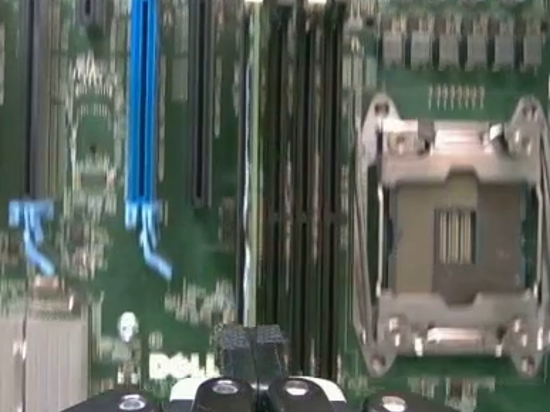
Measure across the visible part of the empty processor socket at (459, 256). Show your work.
Actual size ≈ 8.5 cm
Opposite edges: (459, 121), (459, 354)
Size in pixels = 354 − 121 = 233 px
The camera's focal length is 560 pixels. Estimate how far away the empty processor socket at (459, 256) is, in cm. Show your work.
Distance = focal length × actual size / size in pixels = 560 × 8.5 / 233 = 20.4 cm
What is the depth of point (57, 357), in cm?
20.1
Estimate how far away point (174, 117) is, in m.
0.208
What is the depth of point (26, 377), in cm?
20.0
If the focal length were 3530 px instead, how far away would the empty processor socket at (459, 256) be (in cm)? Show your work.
Distance = focal length × actual size / size in pixels = 3530 × 8.5 / 233 = 128.8 cm
